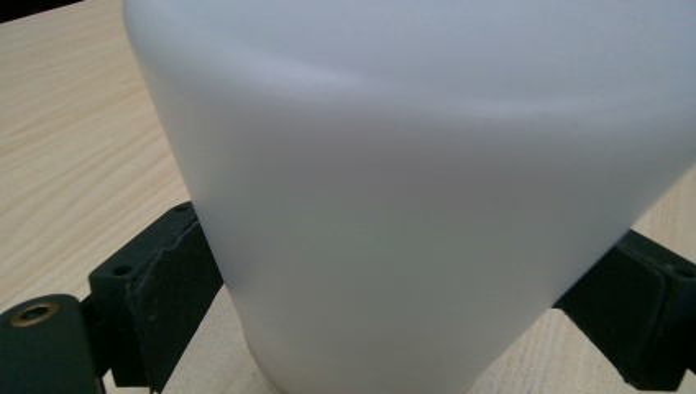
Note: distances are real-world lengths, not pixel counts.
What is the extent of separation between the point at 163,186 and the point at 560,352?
19.3 cm

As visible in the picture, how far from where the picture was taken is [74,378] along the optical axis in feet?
0.151

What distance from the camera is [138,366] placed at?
0.065 metres

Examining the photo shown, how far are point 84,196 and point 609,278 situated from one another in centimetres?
21.2

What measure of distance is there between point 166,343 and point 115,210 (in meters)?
0.128

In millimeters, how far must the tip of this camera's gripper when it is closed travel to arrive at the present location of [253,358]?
70

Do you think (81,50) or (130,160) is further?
(81,50)

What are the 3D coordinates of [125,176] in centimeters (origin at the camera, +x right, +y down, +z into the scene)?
(-11.7, -1.0, 18.7)

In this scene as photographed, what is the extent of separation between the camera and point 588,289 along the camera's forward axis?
73 mm

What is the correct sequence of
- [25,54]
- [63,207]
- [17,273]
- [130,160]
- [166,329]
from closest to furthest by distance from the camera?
[166,329] → [17,273] → [63,207] → [130,160] → [25,54]

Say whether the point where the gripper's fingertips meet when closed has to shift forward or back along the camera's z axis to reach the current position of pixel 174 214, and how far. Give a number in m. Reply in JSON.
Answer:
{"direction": "back", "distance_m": 0.030}

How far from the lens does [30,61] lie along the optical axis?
26.6 centimetres

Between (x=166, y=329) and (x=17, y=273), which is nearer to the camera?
(x=166, y=329)

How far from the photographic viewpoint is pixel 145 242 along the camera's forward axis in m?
0.071

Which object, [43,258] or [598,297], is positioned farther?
[43,258]

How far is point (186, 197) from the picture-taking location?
17.8 centimetres

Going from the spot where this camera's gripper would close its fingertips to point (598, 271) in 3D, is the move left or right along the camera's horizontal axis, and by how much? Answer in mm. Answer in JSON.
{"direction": "right", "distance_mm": 40}

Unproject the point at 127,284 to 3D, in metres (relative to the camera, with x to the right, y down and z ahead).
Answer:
(-0.037, 0.015, 0.060)

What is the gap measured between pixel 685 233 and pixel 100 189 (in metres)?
0.292

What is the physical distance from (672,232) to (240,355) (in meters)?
0.207

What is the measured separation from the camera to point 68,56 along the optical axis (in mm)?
273

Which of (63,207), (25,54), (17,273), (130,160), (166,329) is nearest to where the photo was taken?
(166,329)

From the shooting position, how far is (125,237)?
161 mm

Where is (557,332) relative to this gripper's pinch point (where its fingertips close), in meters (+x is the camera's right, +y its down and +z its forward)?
(0.072, 0.047, 0.025)

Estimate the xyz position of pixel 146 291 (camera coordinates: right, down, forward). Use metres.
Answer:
(-0.036, 0.017, 0.064)

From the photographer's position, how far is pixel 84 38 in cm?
29.4
